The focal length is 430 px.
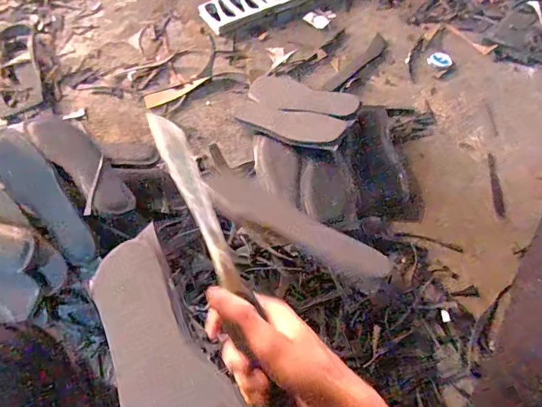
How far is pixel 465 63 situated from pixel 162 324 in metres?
0.990

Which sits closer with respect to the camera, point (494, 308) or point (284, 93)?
point (494, 308)

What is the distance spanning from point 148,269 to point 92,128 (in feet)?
2.014

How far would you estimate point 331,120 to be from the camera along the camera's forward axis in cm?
82.0

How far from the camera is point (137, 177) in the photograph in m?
0.704

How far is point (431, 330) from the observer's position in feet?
2.241

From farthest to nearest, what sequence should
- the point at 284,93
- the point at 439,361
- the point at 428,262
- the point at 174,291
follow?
the point at 284,93
the point at 428,262
the point at 439,361
the point at 174,291

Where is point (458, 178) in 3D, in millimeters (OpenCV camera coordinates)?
(351, -47, 796)

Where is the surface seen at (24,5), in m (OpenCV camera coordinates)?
(-0.585, -0.471, 1.012)

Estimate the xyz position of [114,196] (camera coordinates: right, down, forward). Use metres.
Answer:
(-0.247, -0.011, 0.673)

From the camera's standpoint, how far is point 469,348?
26.41 inches

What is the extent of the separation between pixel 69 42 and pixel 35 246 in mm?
548

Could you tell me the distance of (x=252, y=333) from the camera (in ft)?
1.166

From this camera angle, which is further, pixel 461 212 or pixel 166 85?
pixel 166 85

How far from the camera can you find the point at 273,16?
1.031 m

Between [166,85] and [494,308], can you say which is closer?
[494,308]

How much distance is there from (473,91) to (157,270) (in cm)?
95.5

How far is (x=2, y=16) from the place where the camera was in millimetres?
988

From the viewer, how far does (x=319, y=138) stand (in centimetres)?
81.0

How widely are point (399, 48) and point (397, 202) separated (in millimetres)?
415

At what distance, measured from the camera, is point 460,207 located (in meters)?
0.784

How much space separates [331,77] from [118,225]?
56.2 centimetres

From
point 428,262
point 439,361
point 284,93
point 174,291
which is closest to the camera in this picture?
point 174,291
